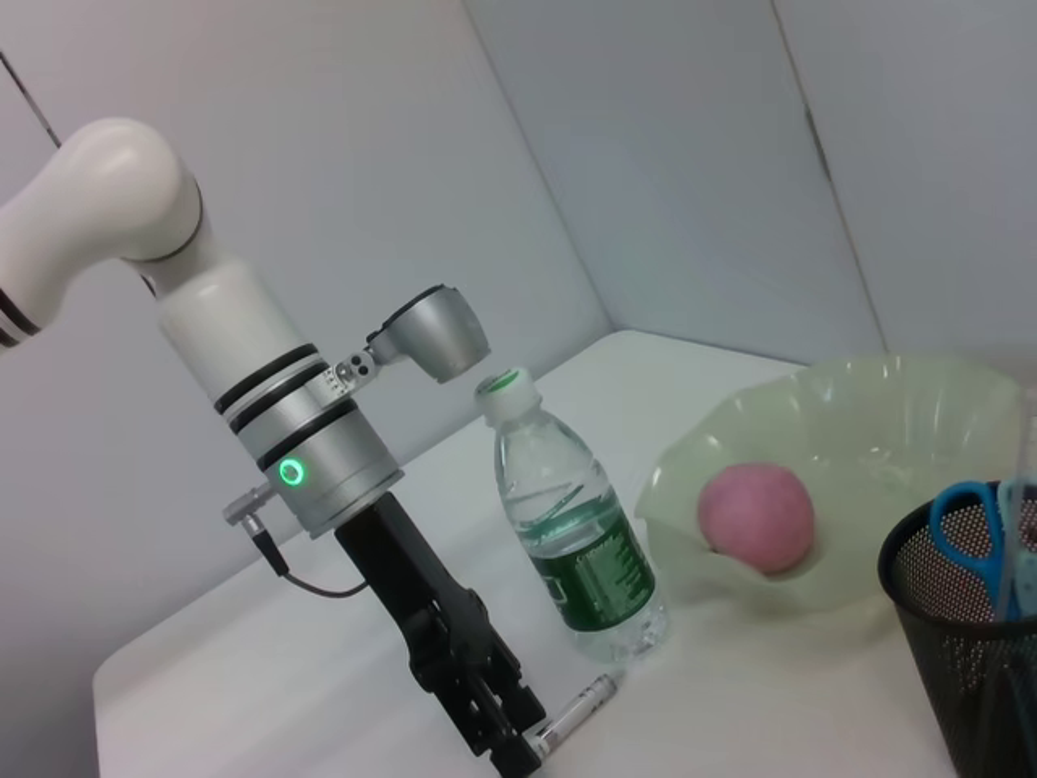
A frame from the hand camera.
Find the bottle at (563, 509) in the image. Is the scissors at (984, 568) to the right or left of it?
Right.
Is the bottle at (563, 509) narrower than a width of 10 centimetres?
Yes.
